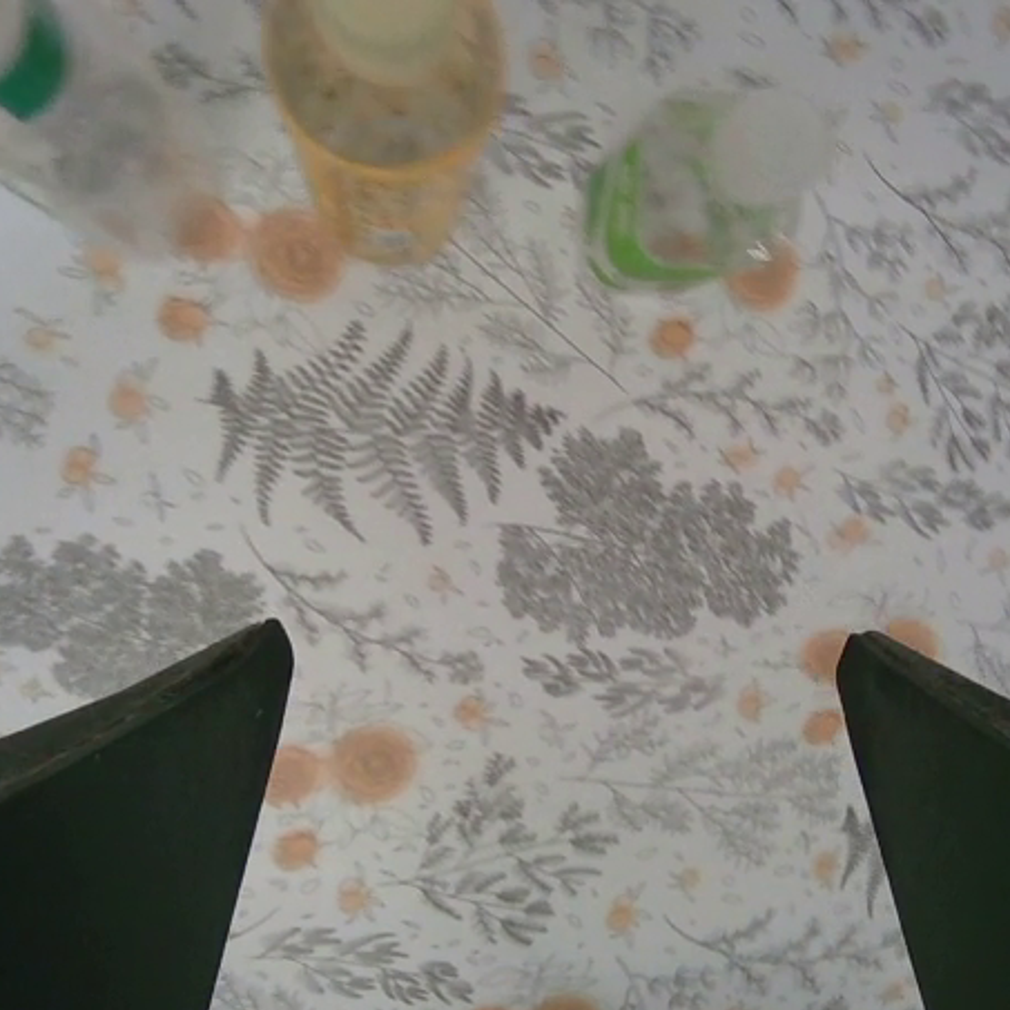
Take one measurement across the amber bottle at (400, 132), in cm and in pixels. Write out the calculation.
Actual size ≈ 5.2 cm
Edges: (290, 132), (489, 132)
Size in the image = 489 − 290 = 199 px
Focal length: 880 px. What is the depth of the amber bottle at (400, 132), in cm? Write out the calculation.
Depth = focal length × actual size / size in the image = 880 × 5.2 / 199 = 23.0 cm
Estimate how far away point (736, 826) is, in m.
0.468
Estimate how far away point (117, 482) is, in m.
0.381
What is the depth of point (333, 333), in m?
0.391
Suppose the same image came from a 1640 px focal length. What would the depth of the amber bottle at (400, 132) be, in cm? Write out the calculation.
Depth = focal length × actual size / size in the image = 1640 × 5.2 / 199 = 42.9 cm
